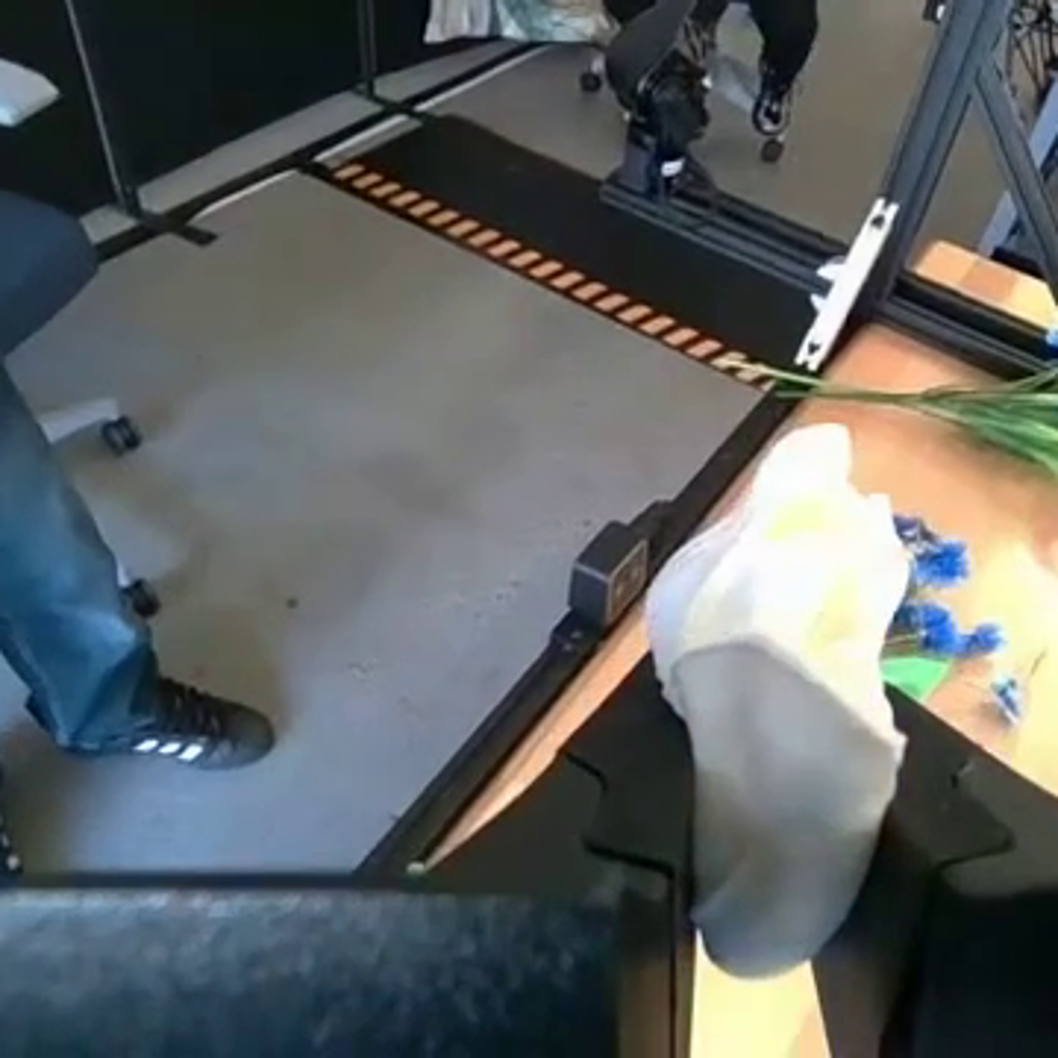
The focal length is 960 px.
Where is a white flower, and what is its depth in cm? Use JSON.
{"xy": [789, 683], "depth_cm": 7.9}
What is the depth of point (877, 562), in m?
0.09
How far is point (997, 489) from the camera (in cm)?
73.5
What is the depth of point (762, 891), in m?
0.08
